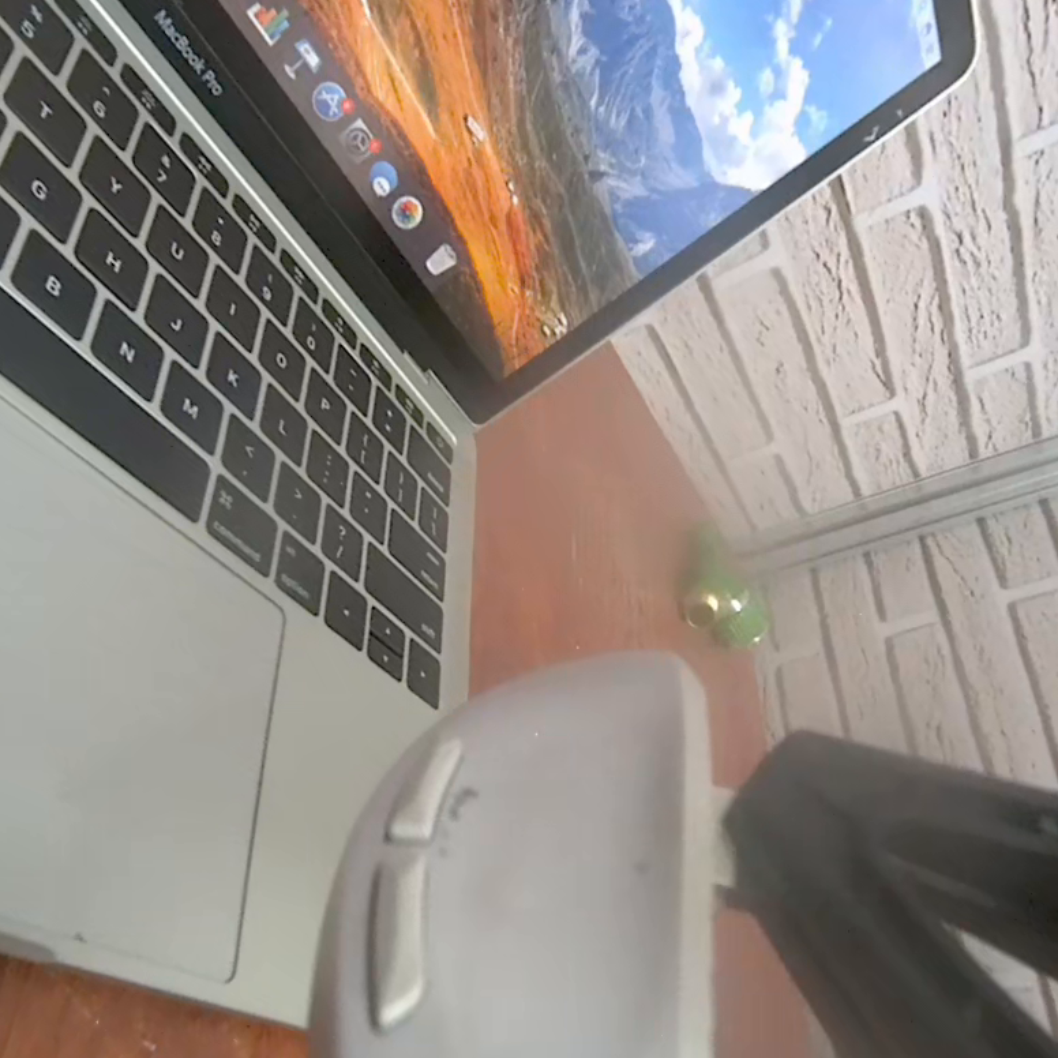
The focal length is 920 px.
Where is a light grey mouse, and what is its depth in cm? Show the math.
Location: (535, 980)
Endpoints: (310, 1031), (714, 1033)
Apparent size = √((714 - 310)² + (1033 - 1031)²) = 404 px
Actual size ≈ 3.3 cm
Depth = focal length · actual size / apparent size = 920 · 3.3 / 404 = 7.5 cm
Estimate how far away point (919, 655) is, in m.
0.738
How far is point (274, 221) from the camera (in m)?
0.278
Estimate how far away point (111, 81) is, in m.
0.229
